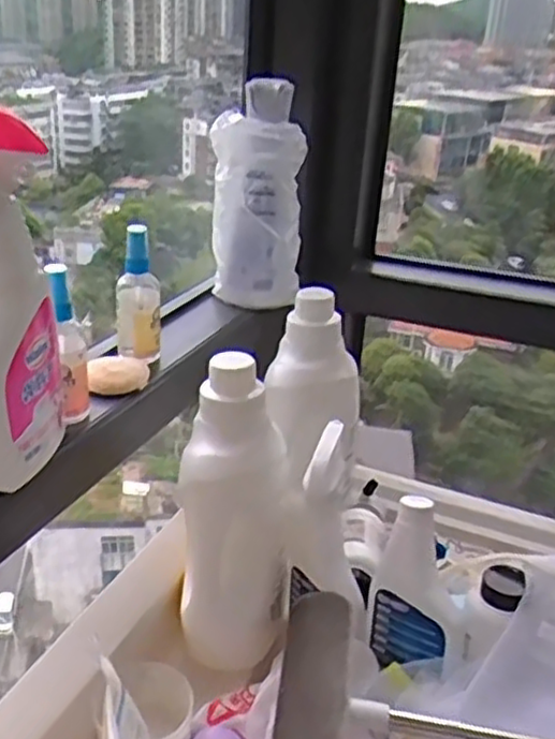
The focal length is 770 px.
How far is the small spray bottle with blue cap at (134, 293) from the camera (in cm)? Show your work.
Edge pixels: (138, 223), (137, 359)
True size: about 13.3 cm
Size in pixels = sqrt((138 - 137)^2 + (359 - 223)^2) = 136 px
Distance = focal length * true size / size in pixels = 770 * 13.3 / 136 = 75.3 cm
